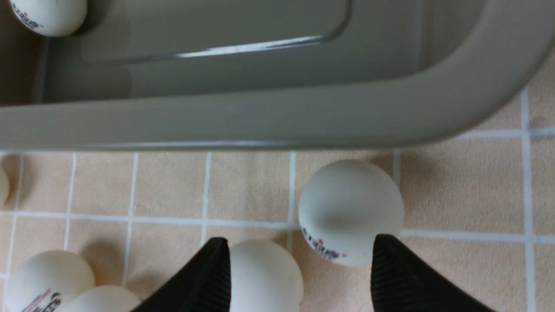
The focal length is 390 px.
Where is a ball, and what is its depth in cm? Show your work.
Pixel: (351, 207)
Opposite edges: (313, 248), (386, 173)
Size in the image = √((386 − 313)² + (248 − 173)²) = 105 px
Actual size ≈ 3.8 cm
Distance from the camera = focal length × actual size ÷ size in the image = 390 × 3.8 ÷ 105 = 14.1 cm
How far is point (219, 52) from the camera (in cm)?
20.9
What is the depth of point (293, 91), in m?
0.09
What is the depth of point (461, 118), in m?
0.08
